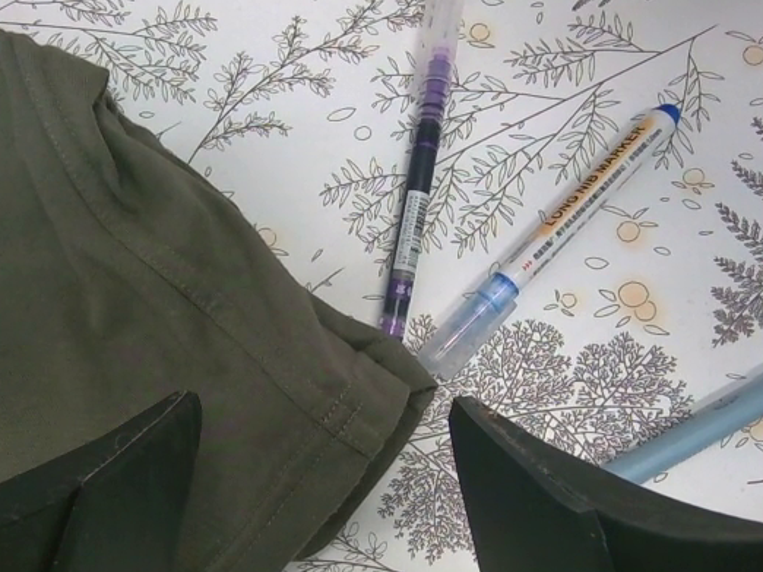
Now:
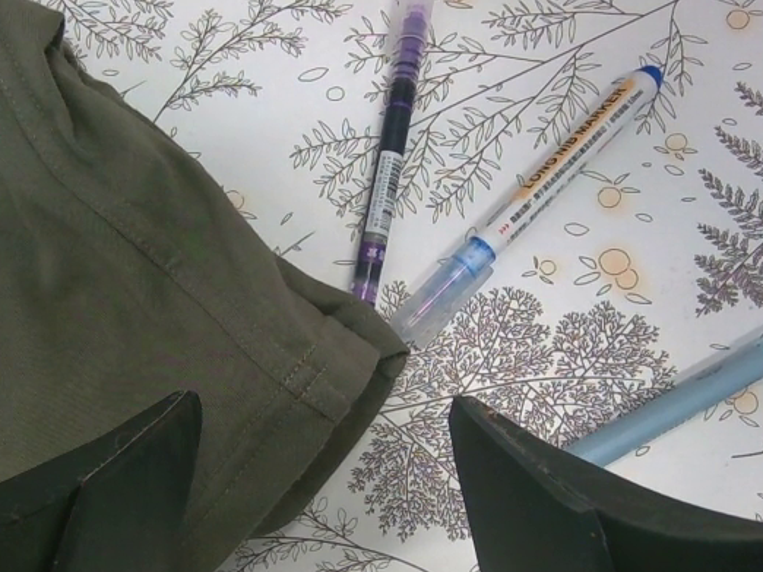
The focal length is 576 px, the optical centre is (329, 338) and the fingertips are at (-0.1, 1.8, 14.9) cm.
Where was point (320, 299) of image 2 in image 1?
[352, 335]
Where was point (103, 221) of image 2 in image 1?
[148, 268]
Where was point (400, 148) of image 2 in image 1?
[426, 187]
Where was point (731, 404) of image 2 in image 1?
[747, 432]
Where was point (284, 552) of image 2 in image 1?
out of view
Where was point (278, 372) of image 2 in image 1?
[316, 411]
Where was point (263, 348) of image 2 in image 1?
[302, 389]
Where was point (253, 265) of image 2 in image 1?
[290, 307]
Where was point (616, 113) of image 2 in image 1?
[635, 152]
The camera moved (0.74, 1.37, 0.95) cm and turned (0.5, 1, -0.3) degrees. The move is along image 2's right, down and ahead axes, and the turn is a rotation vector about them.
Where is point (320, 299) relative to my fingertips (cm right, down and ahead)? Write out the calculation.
Same point in image 1: (352, 335)
Lens distortion: small
Corrected for the turn = (352, 335) rotated by (-0.5, -1, 0.3) degrees = (342, 340)
Parallax in y = 340 - 299 = 41 px
Pixels from centre = 340 - 338 = 2 px
Depth = (focal length · move down - pixels from centre · move ahead) / parallax = (576 · 1.37 - 2 · 0.95) / 41 = (789.12 - 1.9) / 41 = 787.22 / 41 = 19.2 cm
Right of the camera = (x - centre x) · depth / focal length = (320 - 329) · 19.2 / 576 = -0.3 cm
Down from the camera = (y - centre y) · depth / focal length = (299 - 338) · 19.2 / 576 = -1.3 cm
From the fingertips = (right, down, depth) - fingertips = (-0.3, -1.3, 19.2) - (-0.1, 1.8, 14.9) = (-0.2, -3.1, 4.3) cm
Is that point where the fingertips would close? no
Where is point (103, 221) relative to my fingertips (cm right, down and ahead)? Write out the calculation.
Same point in image 1: (148, 268)
Lens distortion: small
Corrected for the turn = (148, 268) rotated by (-0.5, -1, 0.3) degrees = (137, 272)
Parallax in y = 272 - 221 = 51 px
Pixels from centre = 272 - 338 = -66 px
Depth = (focal length · move down - pixels from centre · move ahead) / parallax = (576 · 1.37 - (-66) · 0.95) / 51 = (789.12 - (-62.7)) / 51 = 851.82 / 51 = 16.7 cm
Right of the camera = (x - centre x) · depth / focal length = (103 - 329) · 16.7 / 576 = -6.6 cm
Down from the camera = (y - centre y) · depth / focal length = (221 - 338) · 16.7 / 576 = -3.4 cm
From the fingertips = (right, down, depth) - fingertips = (-6.6, -3.4, 16.7) - (-0.1, 1.8, 14.9) = (-6.5, -5.2, 1.8) cm
Is that point where the fingertips would close? no
